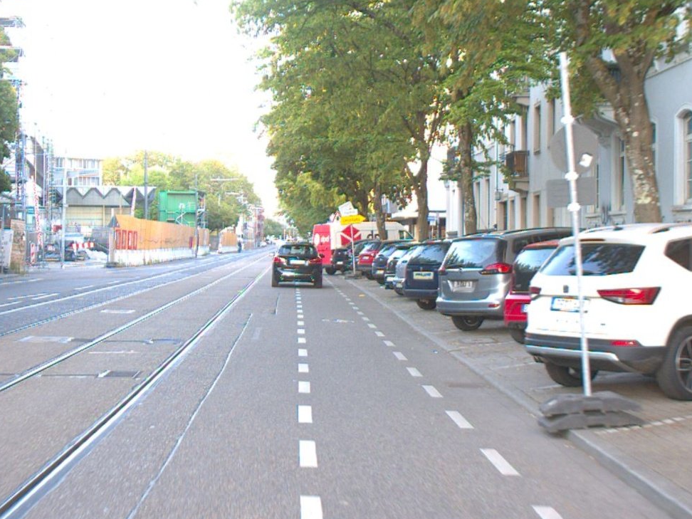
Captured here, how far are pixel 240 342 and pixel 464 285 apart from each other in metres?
4.54

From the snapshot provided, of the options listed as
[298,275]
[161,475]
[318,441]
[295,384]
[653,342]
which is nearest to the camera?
[161,475]

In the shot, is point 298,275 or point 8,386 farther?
point 298,275

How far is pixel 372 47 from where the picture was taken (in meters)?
35.3

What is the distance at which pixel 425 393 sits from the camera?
11.8 meters

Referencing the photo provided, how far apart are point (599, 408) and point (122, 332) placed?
9.99 m

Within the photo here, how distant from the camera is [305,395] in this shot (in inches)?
442

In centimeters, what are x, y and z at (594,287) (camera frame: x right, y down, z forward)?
(238, 26, 1129)

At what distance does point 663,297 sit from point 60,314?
13.9 meters

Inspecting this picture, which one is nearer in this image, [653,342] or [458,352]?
[653,342]

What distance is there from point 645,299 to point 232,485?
5365 millimetres

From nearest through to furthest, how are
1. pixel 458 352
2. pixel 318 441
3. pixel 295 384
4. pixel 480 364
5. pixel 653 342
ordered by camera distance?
pixel 318 441, pixel 653 342, pixel 295 384, pixel 480 364, pixel 458 352

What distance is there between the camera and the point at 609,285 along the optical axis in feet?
36.7

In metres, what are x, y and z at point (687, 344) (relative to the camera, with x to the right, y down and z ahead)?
(3.19, 0.76, 11.12)

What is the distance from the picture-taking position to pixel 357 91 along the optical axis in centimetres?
4164

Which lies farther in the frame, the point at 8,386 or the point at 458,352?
the point at 458,352

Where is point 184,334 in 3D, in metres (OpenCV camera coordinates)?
(-2.49, 1.11, 17.64)

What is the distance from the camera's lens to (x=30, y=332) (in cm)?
1749

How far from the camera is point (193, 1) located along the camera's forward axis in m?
29.8

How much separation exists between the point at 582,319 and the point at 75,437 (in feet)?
17.3

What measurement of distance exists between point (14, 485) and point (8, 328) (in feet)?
39.7

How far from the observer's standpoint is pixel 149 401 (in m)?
10.4

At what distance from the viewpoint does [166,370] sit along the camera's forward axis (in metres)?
13.0
